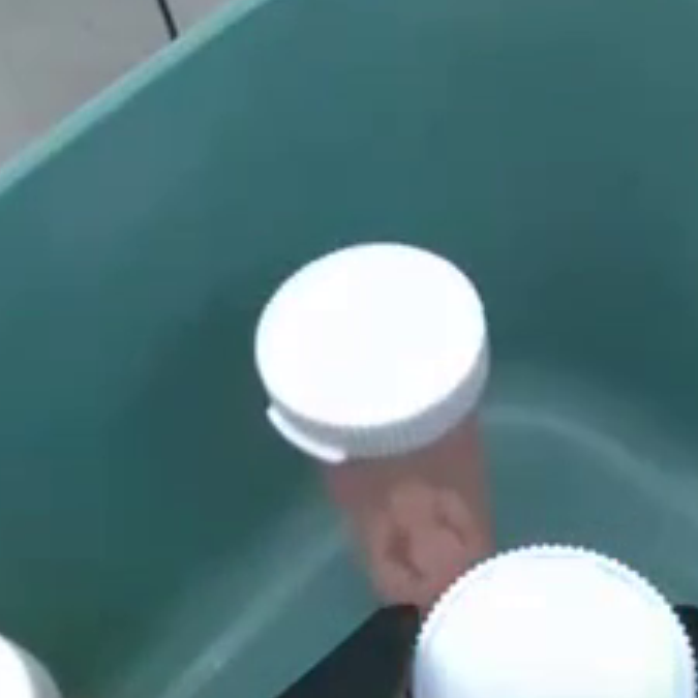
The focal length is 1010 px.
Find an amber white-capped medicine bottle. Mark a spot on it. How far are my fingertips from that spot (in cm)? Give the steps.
Where the fingertips would meet: at (548, 657), depth ~ 11.0 cm
Amber white-capped medicine bottle: at (373, 327), depth ~ 11.3 cm
Forward = object depth - fingertip depth = 11.3 - 11.0 = 0.3 cm
Right of the fingertips ~ -1.9 cm
Down from the fingertips ~ -3.6 cm
Straight-line distance = sqrt(forward**2 + right**2 + down**2) = sqrt(0.3**2 + (-1.9)**2 + (-3.6)**2) = 4.1 cm
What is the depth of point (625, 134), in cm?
13.0
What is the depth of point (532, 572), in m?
0.094
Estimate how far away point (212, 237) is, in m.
0.129
